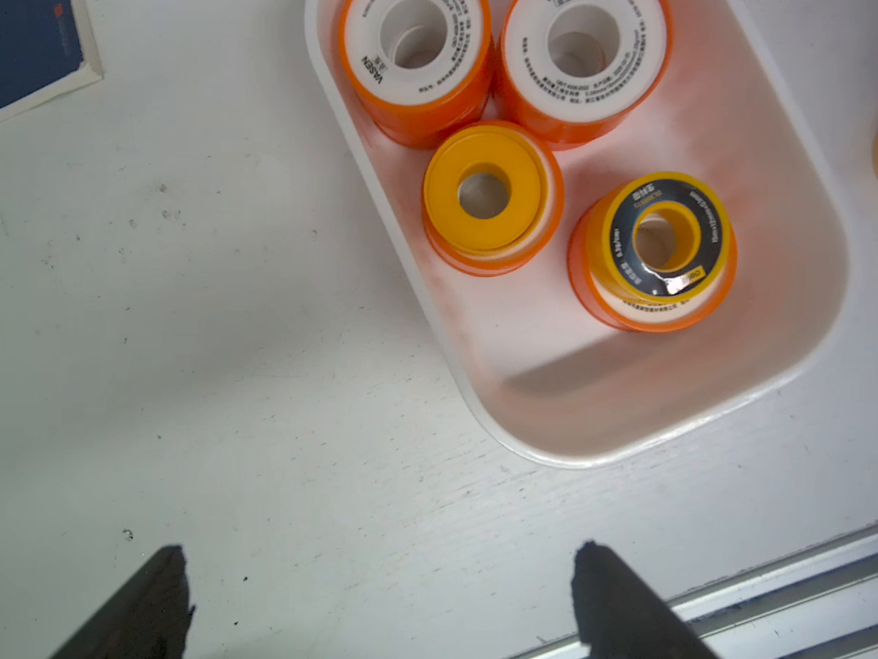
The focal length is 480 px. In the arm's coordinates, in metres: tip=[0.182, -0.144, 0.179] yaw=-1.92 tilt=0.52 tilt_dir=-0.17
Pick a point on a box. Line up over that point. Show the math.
Box: at (609, 382)
Spot straight below the gripper: (429, 411)
Error right in the image ≈ 0.094 m
Error up in the image ≈ 0.016 m
Image right, in the arm's axes = (cos(yaw), sin(yaw)) = (cos(-1.92), sin(-1.92)) = (-0.342, -0.940)
Image up, in the arm's axes = (-sin(yaw), cos(yaw)) = (0.940, -0.342)
Move = error right × image right + error up × image up = 0.094 × (-0.342, -0.940) + 0.016 × (0.940, -0.342) = (-0.017, -0.094) m
New position = tip + move = (0.182, -0.144) + (-0.017, -0.094) = (0.165, -0.238) m
Distance to move = √((-0.017)² + (-0.094)²) = 0.096 m
Lined up before the move (within 0.02 m)? 0.096 ≥ 0.02, so no
